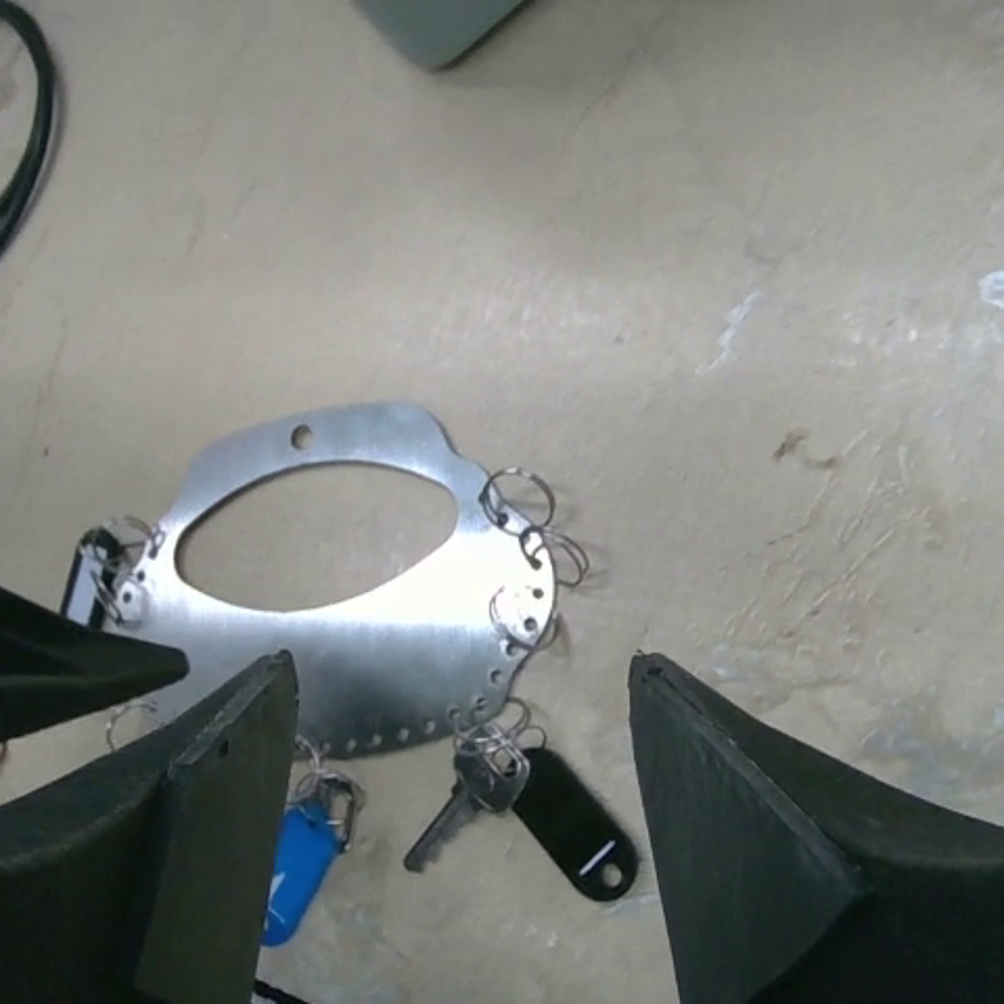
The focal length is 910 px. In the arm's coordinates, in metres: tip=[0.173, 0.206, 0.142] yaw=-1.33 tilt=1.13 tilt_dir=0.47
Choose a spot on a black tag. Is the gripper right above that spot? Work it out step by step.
Black tag: at (559, 810)
Spot straight below the gripper: (658, 711)
Offset right in the picture ≈ -0.029 m
Offset up in the picture ≈ -0.028 m
Picture right, in the arm's axes = (cos(yaw), sin(yaw)) = (cos(-1.33), sin(-1.33)) = (0.238, -0.971)
Picture up, in the arm's axes = (-sin(yaw), cos(yaw)) = (0.971, 0.238)
Move = offset right × picture right + offset up × picture up = -0.029 × (0.238, -0.971) + (-0.028) × (0.971, 0.238) = (-0.034, 0.021) m
Goal = tip + move = (0.173, 0.206) + (-0.034, 0.021) = (0.139, 0.227) m
Length of the move = √((-0.034)² + 0.021²) = 0.040 m
Lined up (within 0.02 m)? 0.040 ≥ 0.02, so no
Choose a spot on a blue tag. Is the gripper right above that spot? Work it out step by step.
Blue tag: at (306, 852)
Spot straight below the gripper: (658, 711)
Offset right in the picture ≈ -0.114 m
Offset up in the picture ≈ -0.042 m
Picture right, in the arm's axes = (cos(yaw), sin(yaw)) = (cos(-1.33), sin(-1.33)) = (0.238, -0.971)
Picture up, in the arm's axes = (-sin(yaw), cos(yaw)) = (0.971, 0.238)
Move = offset right × picture right + offset up × picture up = -0.114 × (0.238, -0.971) + (-0.042) × (0.971, 0.238) = (-0.068, 0.101) m
Goal = tip + move = (0.173, 0.206) + (-0.068, 0.101) = (0.105, 0.307) m
Length of the move = √((-0.068)² + 0.101²) = 0.122 m
Lined up (within 0.02 m)? 0.122 ≥ 0.02, so no
